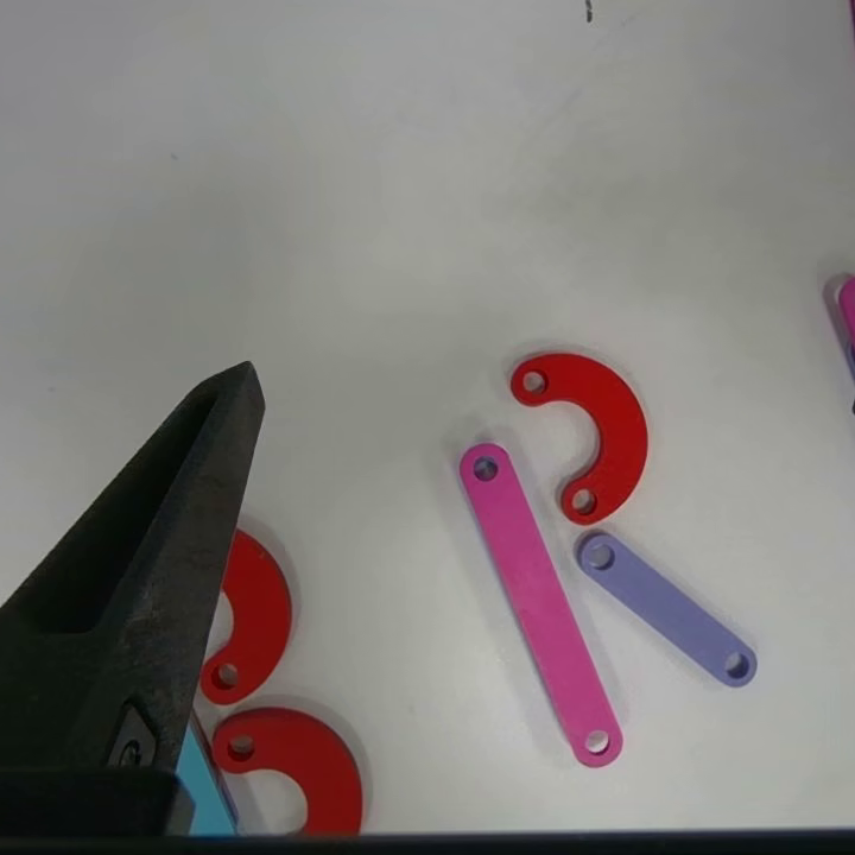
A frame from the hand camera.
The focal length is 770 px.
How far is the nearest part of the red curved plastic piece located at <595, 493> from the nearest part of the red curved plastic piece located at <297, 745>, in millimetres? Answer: 120
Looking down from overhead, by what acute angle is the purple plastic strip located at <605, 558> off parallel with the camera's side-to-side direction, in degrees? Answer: 39
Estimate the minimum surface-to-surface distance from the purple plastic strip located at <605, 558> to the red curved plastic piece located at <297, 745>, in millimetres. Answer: 111
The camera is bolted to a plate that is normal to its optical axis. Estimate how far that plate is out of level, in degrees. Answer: 2
